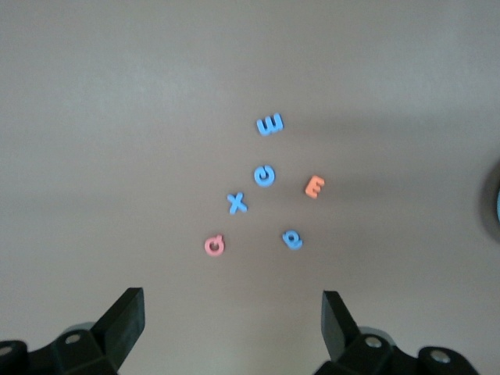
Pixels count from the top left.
Moving straight along its axis, the tool tip reaches the level of the blue cross-shaped letter at (237, 205) after 341 mm.
